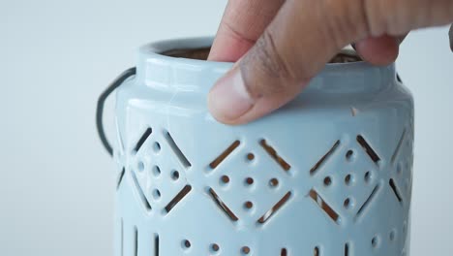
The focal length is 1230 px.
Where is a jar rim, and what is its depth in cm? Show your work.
Pixel: (196, 68)
Edges: (139, 60), (395, 80)
Span in the image = √((395 − 139)² + (80 − 60)²) = 257 px
Physical span ≈ 8.9 cm
Depth = focal length × physical span ÷ span in the image = 1230 × 8.9 ÷ 257 = 42.6 cm
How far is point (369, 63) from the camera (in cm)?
43.1
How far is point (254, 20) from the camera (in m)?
0.476
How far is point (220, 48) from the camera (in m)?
0.470
